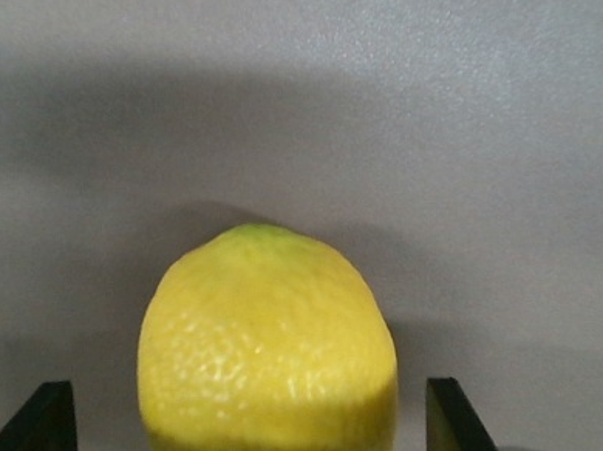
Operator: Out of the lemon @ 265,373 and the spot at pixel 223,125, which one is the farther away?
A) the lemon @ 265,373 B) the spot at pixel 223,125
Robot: B
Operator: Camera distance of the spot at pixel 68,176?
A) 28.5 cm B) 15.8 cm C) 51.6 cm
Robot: B
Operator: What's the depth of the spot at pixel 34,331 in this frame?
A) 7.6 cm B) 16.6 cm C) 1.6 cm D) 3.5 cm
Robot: B
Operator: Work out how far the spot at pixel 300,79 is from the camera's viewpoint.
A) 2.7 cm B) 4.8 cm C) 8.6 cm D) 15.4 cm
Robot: D
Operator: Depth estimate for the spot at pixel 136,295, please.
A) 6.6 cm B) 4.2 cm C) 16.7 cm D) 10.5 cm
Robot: C
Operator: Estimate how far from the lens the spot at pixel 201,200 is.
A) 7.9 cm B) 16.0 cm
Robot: B
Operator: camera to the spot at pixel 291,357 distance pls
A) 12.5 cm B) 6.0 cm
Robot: A
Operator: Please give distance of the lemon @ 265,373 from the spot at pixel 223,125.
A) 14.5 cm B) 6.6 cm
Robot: B
